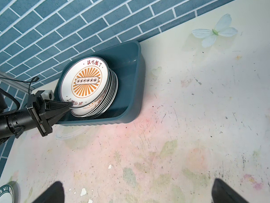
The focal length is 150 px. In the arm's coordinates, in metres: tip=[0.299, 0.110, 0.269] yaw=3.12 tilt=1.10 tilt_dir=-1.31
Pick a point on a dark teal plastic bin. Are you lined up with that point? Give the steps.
Dark teal plastic bin: pixel (135, 91)
Where the gripper would land if lowered straight down: (198, 196)
Error right in the image ≈ -0.093 m
Error up in the image ≈ 0.213 m
Image right, in the arm's axes = (cos(yaw), sin(yaw)) = (cos(3.12), sin(3.12)) = (-1.000, 0.022)
Image up, in the arm's axes = (-sin(yaw), cos(yaw)) = (-0.022, -1.000)
Move = error right · image right + error up · image up = -0.093 · (-1.000, 0.022) + 0.213 · (-0.022, -1.000) = (0.088, -0.215) m
New position = tip + move = (0.299, 0.110) + (0.088, -0.215) = (0.387, -0.105) m
Distance to move = √(0.088² + (-0.215)²) = 0.232 m
Lined up (within 0.02 m)? 0.232 ≥ 0.02, so no
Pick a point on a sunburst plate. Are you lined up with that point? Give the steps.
Sunburst plate: pixel (85, 82)
Where the gripper would land if lowered straight down: (198, 196)
Error right in the image ≈ -0.277 m
Error up in the image ≈ 0.304 m
Image right, in the arm's axes = (cos(yaw), sin(yaw)) = (cos(3.12), sin(3.12)) = (-1.000, 0.022)
Image up, in the arm's axes = (-sin(yaw), cos(yaw)) = (-0.022, -1.000)
Move = error right · image right + error up · image up = -0.277 · (-1.000, 0.022) + 0.304 · (-0.022, -1.000) = (0.270, -0.310) m
New position = tip + move = (0.299, 0.110) + (0.270, -0.310) = (0.569, -0.200) m
Distance to move = √(0.270² + (-0.310)²) = 0.411 m
Lined up (within 0.02 m)? 0.411 ≥ 0.02, so no
